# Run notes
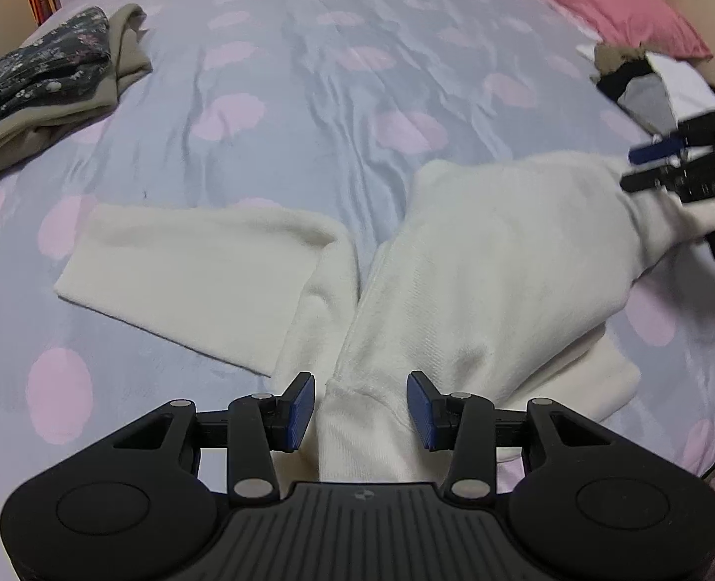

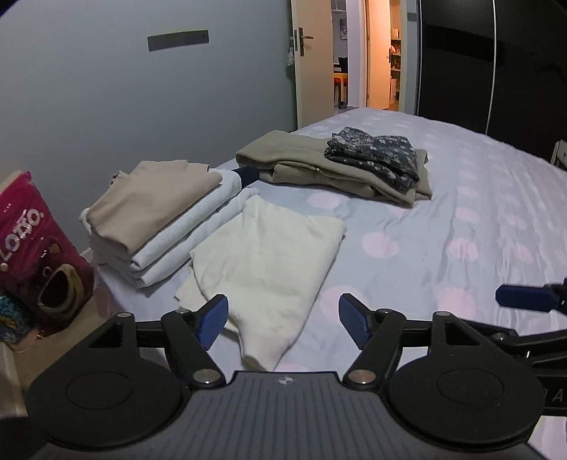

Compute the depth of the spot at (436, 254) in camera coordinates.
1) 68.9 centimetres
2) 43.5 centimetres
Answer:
2) 43.5 centimetres
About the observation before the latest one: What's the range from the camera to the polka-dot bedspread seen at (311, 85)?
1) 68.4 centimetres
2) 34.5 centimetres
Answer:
2) 34.5 centimetres
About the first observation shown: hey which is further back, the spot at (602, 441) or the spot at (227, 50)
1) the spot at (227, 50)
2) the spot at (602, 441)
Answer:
1) the spot at (227, 50)
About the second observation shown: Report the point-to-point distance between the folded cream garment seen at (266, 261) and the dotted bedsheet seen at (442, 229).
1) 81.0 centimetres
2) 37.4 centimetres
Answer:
2) 37.4 centimetres
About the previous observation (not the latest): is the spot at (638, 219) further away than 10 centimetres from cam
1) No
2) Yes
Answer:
2) Yes
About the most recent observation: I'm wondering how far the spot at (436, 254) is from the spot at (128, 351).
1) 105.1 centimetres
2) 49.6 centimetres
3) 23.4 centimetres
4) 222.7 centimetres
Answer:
2) 49.6 centimetres
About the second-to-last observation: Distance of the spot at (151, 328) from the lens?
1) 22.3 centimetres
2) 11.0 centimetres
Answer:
1) 22.3 centimetres
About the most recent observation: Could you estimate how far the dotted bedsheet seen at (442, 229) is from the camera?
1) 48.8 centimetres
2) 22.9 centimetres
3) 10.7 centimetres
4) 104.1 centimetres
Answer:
1) 48.8 centimetres
